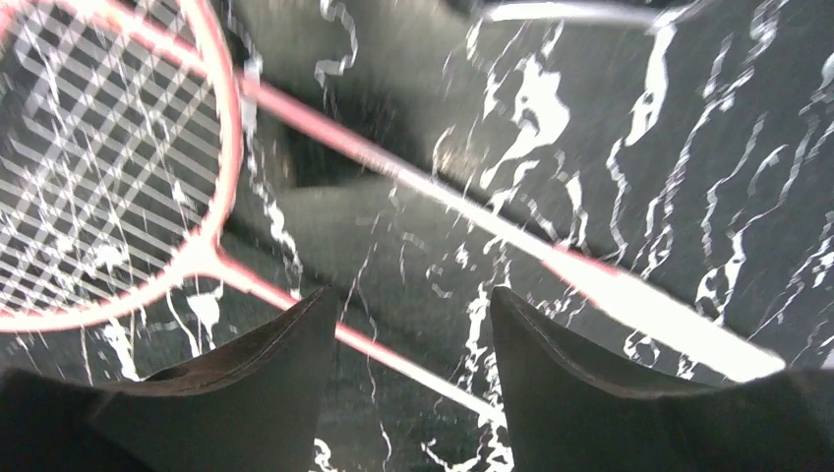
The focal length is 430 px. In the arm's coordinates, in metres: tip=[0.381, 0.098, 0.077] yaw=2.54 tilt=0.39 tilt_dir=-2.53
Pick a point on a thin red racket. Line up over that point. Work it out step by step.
Thin red racket: at (117, 181)
Where the gripper would land: (395, 217)
Offset right in the image: about -0.117 m
Offset up in the image: about 0.026 m
Image right, in the arm's axes = (cos(yaw), sin(yaw)) = (cos(2.54), sin(2.54)) = (-0.824, 0.566)
Image up, in the arm's axes = (-sin(yaw), cos(yaw)) = (-0.566, -0.824)
Move = offset right * image right + offset up * image up = -0.117 * (-0.824, 0.566) + 0.026 * (-0.566, -0.824) = (0.082, -0.088) m
New position = tip + move = (0.381, 0.098) + (0.082, -0.088) = (0.463, 0.010) m
Length of the move = sqrt(0.082^2 + (-0.088)^2) = 0.120 m
Lined up before moving (within 0.02 m)? 0.120 >= 0.02, so no
